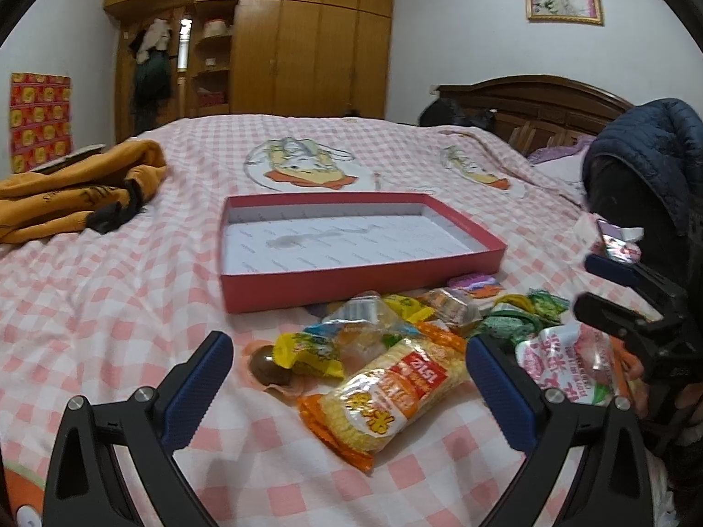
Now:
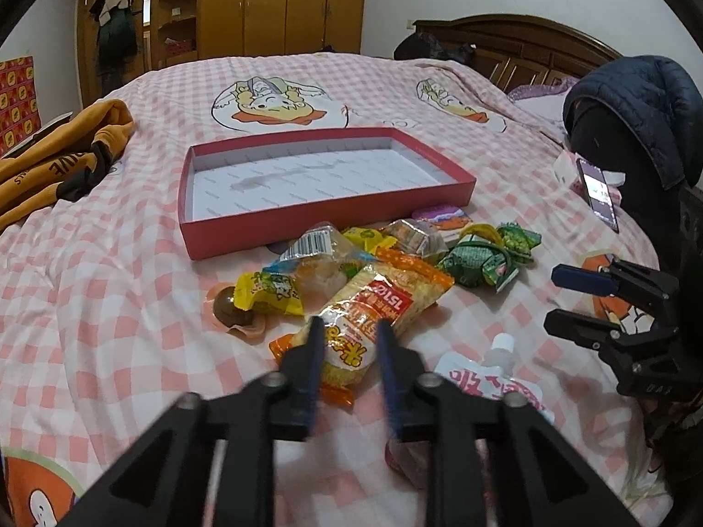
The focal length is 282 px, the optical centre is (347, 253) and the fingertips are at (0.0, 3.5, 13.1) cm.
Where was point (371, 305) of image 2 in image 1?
[405, 376]
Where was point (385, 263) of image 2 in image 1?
[424, 337]
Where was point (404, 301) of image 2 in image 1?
[439, 375]
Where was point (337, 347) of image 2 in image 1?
[366, 413]
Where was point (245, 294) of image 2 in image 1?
[286, 353]
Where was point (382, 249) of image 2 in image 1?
[423, 323]
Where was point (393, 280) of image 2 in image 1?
[430, 355]
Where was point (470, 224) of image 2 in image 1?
[502, 293]
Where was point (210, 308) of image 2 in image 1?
[245, 365]
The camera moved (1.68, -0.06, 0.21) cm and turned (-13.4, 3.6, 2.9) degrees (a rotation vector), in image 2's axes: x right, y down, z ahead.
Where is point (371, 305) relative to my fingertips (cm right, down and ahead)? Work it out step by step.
Same point in image 1: (405, 376)
Lens distortion: too large to triangulate
Depth by eye ~ 14.5 cm
Right of the camera = (x - centre x) * depth / focal length = (371 - 347) * 14.5 / 282 = 1.2 cm
Down from the camera = (y - centre y) * depth / focal length = (305 - 253) * 14.5 / 282 = 2.7 cm
From the fingertips = (right, down, depth) - fingertips = (1.2, 2.7, 14.5) - (0.0, 3.5, 13.1) = (1.2, -0.8, 1.4) cm
Between the fingers? no
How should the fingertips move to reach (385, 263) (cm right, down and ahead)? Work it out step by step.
Same point in image 1: (424, 337)
Lens distortion: too large to triangulate
Depth by eye ~ 16.7 cm
Right of the camera = (x - centre x) * depth / focal length = (385 - 347) * 16.7 / 282 = 2.3 cm
Down from the camera = (y - centre y) * depth / focal length = (263 - 253) * 16.7 / 282 = 0.6 cm
From the fingertips = (right, down, depth) - fingertips = (2.3, 0.6, 16.7) - (0.0, 3.5, 13.1) = (2.3, -2.9, 3.6) cm
Between the fingers? no
